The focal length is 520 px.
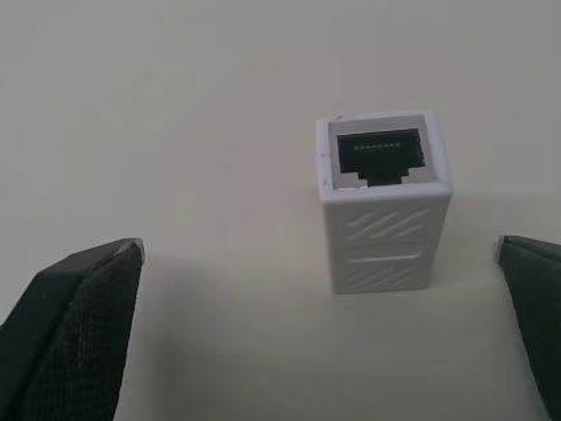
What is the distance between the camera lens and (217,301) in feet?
0.342

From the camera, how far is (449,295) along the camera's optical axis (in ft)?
0.335

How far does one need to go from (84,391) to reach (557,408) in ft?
0.225

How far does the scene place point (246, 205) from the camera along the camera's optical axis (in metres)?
0.114

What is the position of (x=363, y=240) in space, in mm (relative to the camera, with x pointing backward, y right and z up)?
(-90, 14, -5)

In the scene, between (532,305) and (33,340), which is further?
(532,305)

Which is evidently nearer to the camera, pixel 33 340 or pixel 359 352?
pixel 33 340

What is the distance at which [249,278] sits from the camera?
0.349 ft

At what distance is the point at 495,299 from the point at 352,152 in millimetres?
41

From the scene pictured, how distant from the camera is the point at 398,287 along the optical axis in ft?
0.335

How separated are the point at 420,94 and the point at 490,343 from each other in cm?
6.1

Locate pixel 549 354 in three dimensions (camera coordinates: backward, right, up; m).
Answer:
(-0.080, 0.042, -0.022)

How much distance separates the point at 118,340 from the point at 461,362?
2.40 inches

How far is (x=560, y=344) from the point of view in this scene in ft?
0.254

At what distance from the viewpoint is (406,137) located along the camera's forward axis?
0.286 ft

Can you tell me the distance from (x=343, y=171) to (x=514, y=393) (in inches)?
1.97

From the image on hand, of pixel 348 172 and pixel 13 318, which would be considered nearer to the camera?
pixel 13 318

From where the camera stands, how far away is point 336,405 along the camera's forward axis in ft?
0.308

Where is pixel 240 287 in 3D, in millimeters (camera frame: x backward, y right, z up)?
(-106, -8, -16)

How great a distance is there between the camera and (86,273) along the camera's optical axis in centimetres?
7.5

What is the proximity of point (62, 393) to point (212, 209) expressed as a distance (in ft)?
0.184
